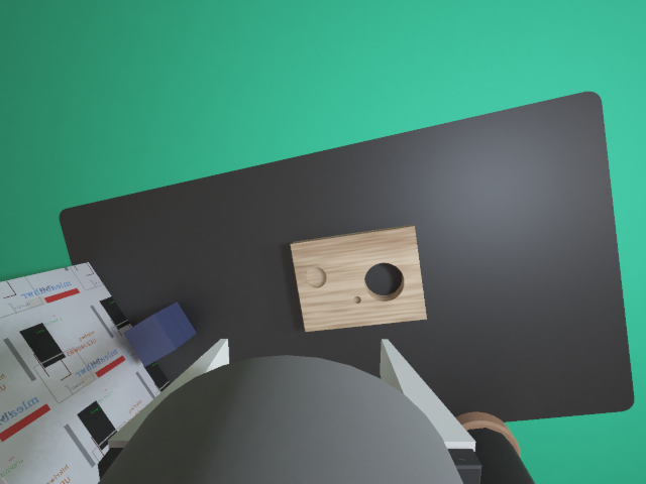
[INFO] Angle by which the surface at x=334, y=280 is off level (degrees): 0
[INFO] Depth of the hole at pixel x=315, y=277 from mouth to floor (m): 0.008
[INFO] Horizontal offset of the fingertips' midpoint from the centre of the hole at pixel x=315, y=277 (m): 0.042
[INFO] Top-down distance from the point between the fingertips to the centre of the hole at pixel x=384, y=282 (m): 0.055
